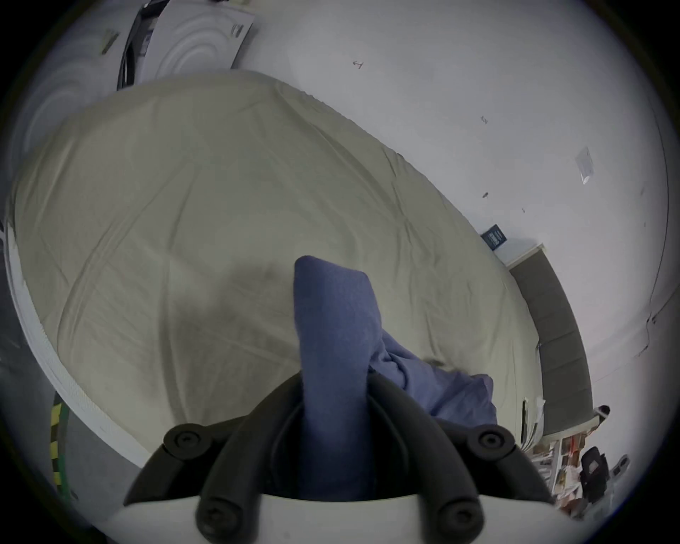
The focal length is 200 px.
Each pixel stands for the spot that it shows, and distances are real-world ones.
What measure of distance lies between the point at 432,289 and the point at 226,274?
0.341m

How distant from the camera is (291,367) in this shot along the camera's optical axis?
17.1 cm

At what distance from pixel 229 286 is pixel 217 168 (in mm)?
186

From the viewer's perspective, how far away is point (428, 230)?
0.492 metres

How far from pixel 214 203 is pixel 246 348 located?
17.4 cm

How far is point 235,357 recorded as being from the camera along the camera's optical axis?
5.91 inches

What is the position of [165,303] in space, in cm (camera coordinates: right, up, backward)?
(-15.6, -2.8, -13.4)

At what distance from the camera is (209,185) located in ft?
0.698

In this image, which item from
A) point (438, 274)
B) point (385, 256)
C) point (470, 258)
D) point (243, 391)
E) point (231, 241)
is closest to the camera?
point (243, 391)

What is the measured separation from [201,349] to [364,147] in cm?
70.2

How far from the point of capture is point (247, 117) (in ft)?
1.102

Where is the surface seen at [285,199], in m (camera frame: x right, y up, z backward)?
(-0.077, 0.106, -0.269)

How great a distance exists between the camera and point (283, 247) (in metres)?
0.230

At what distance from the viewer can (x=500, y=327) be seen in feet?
1.638

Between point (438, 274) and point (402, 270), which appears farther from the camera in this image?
point (438, 274)

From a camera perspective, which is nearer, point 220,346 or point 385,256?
point 220,346

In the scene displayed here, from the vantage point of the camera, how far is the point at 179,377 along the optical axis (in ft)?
0.376

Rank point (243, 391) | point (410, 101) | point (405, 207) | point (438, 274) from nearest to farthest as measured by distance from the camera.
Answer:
point (243, 391) → point (438, 274) → point (405, 207) → point (410, 101)

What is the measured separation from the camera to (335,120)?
2.106 feet

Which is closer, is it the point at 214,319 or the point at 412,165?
the point at 214,319

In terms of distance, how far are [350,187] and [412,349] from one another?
31.3 cm

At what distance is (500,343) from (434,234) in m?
0.394

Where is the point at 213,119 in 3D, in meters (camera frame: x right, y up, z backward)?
(-0.260, 0.313, -0.276)
